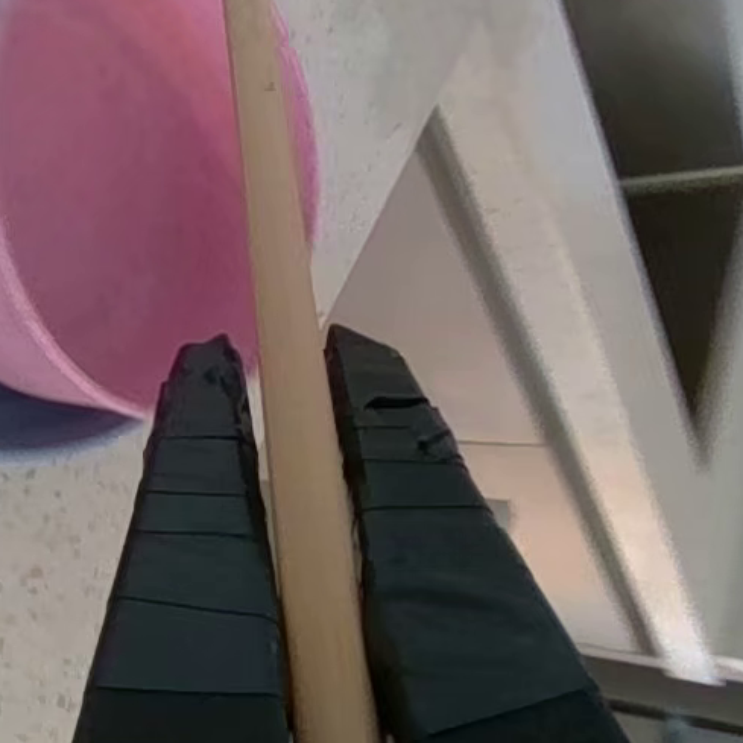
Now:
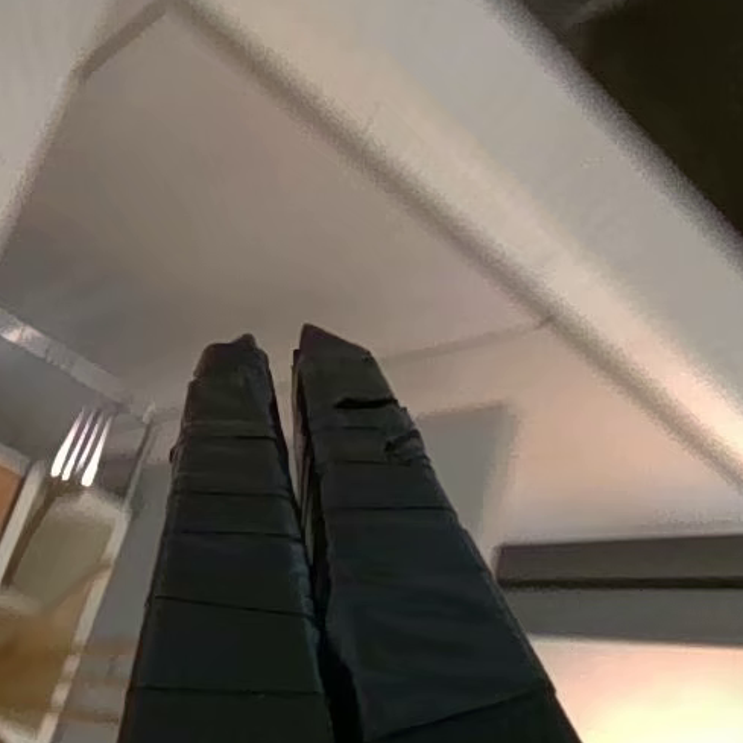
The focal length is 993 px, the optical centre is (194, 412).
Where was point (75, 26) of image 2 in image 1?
[412, 111]
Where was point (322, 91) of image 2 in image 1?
[505, 214]
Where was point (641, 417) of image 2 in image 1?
[577, 539]
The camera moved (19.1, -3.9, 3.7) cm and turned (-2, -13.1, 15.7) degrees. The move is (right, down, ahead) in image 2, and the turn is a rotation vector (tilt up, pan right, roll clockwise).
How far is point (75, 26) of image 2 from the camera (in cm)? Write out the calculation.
Match in image 1: (412, 111)
Lens distortion: small
Corrected for the turn = (412, 111) rotated by (2, 13.1, -15.7) degrees = (562, -35)
Shift in x = 562 − 75 = 487 px
Pixels from centre = 562 − 194 = 368 px
Depth = (focal length × move right − pixels from centre × move ahead) / shift = (993 × 19.1 − 368 × 3.7) / 487 = (18966.3 − 1361.6) / 487 = 17604.7 / 487 = 36.1 cm
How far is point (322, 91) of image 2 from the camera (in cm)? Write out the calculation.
Match in image 1: (505, 214)
Lens distortion: small
Corrected for the turn = (505, 214) rotated by (2, 13.1, -15.7) degrees = (699, 38)
Shift in x = 699 − 322 = 377 px
Pixels from centre = 699 − 194 = 505 px
Depth = (focal length × move right − pixels from centre × move ahead) / shift = (993 × 19.1 − 505 × 3.7) / 377 = (18966.3 − 1868.5) / 377 = 17097.8 / 377 = 45.4 cm
